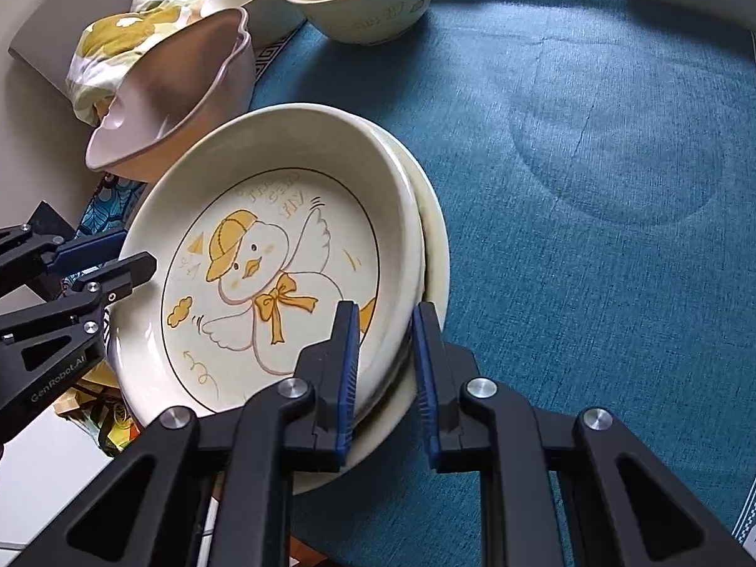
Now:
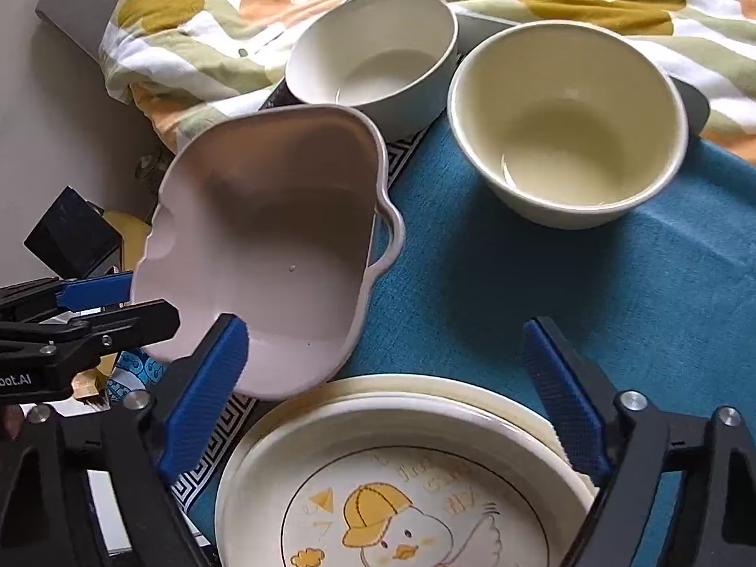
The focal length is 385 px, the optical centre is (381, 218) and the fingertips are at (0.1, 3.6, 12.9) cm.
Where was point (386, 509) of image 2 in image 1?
[238, 232]
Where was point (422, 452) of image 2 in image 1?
[265, 175]
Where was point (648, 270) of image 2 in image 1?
[450, 53]
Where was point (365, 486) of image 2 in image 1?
[225, 219]
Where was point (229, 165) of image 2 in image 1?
[165, 74]
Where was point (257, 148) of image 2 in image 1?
[182, 59]
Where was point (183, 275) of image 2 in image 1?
[129, 141]
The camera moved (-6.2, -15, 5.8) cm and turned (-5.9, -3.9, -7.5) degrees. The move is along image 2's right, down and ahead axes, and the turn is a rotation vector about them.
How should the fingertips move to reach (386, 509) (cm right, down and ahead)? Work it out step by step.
In image 1: (238, 232)
Lens distortion: too large to triangulate
Depth by eye: about 13.4 cm
Right of the camera: about 0.2 cm
Down from the camera: about 12.9 cm
From the fingertips = (right, down, depth) - fingertips = (0.2, 12.9, 13.4) - (0.1, 3.6, 12.9) = (0.1, 9.3, 0.5) cm
Between the fingers? no
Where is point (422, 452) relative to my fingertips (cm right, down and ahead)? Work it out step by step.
In image 1: (265, 175)
Lens distortion: too large to triangulate
Depth by eye: about 14.1 cm
Right of the camera: about 1.7 cm
Down from the camera: about 10.0 cm
From the fingertips = (right, down, depth) - fingertips = (1.7, 10.0, 14.1) - (0.1, 3.6, 12.9) = (1.6, 6.4, 1.2) cm
Between the fingers? no
